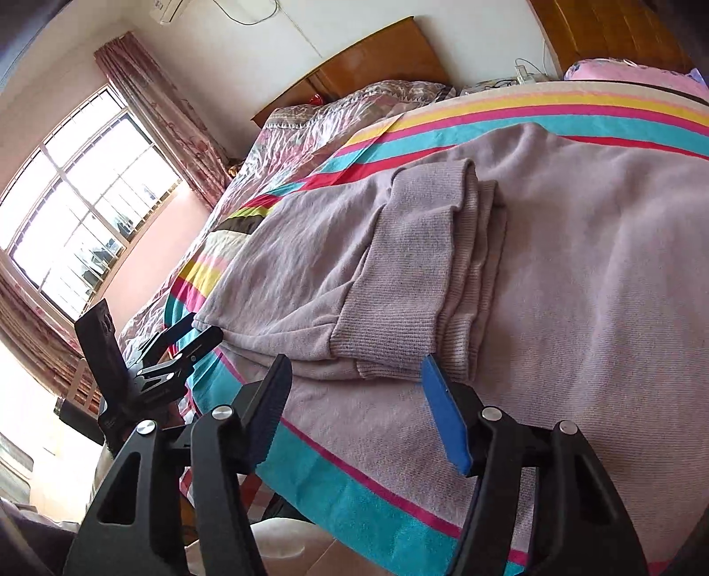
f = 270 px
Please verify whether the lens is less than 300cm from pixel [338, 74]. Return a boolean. true
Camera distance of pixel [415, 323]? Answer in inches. 4.9
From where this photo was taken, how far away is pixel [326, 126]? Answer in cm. 126.0
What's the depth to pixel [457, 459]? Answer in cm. 6.7
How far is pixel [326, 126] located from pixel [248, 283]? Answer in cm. 134.2
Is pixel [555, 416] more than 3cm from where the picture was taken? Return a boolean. true
